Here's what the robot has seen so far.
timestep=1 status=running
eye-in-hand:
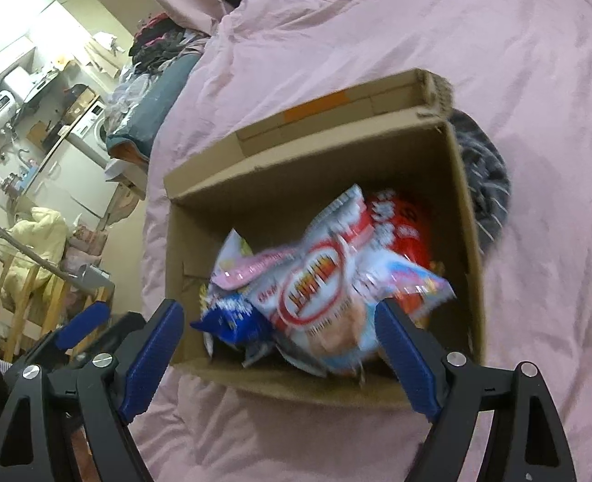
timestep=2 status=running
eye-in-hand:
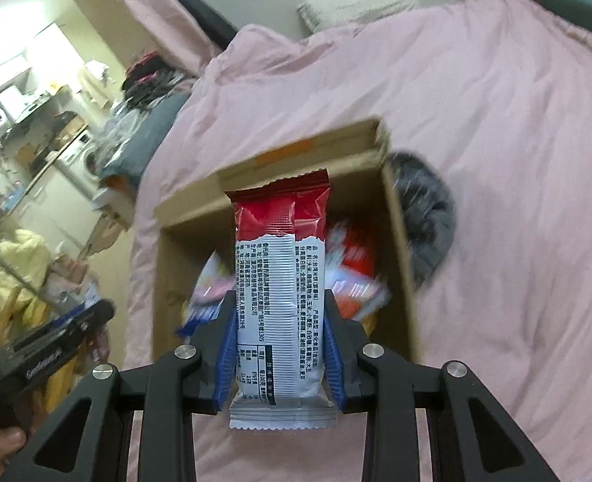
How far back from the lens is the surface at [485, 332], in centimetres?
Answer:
22.6 cm.
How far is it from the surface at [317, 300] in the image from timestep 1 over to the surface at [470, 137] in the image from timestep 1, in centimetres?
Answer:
24.7 cm.
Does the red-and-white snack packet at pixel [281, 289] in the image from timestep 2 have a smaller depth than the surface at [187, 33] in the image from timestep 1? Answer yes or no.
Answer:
Yes.
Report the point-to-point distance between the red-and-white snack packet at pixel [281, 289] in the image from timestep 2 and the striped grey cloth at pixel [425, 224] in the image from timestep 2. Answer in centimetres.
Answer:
25.0 cm.
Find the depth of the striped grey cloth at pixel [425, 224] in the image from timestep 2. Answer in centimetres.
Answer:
29.7 cm.
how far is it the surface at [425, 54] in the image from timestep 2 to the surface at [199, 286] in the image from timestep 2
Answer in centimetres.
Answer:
75.2 cm.
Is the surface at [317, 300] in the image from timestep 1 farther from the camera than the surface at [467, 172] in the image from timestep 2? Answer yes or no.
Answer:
No.
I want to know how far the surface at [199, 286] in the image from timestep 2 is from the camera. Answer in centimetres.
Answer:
30.6 cm.
